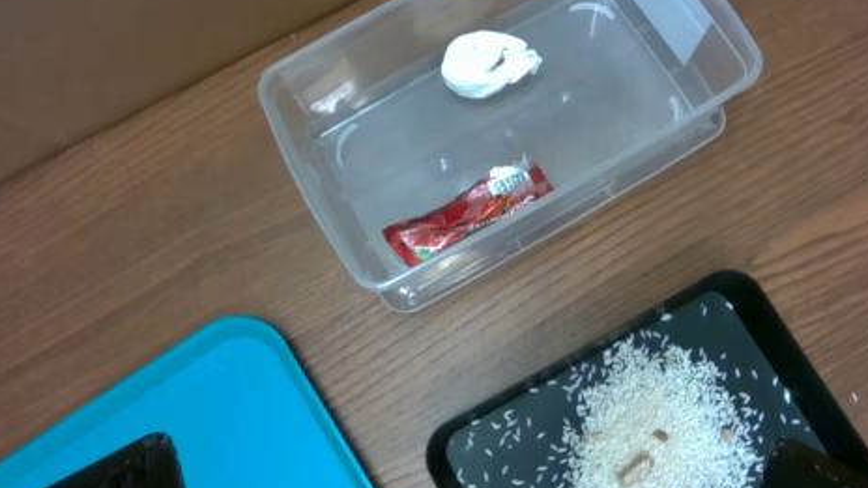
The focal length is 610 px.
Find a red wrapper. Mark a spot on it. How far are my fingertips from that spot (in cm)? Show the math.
Where the fingertips would meet: at (466, 468), depth ≈ 9.5 cm
Red wrapper: at (517, 184), depth ≈ 49.1 cm
Ahead = object depth - fingertip depth = 49.1 - 9.5 = 39.6 cm
Right of the fingertips ≈ 4.0 cm
Down from the fingertips ≈ -8.5 cm
Total distance = sqrt(ahead^2 + right^2 + down^2) = sqrt(39.6^2 + 4.0^2 + (-8.5)^2) = 40.7 cm
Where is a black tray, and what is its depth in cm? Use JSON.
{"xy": [724, 322], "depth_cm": 47.0}
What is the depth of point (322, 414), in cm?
46.3
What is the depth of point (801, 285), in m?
0.476
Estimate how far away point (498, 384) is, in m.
0.473
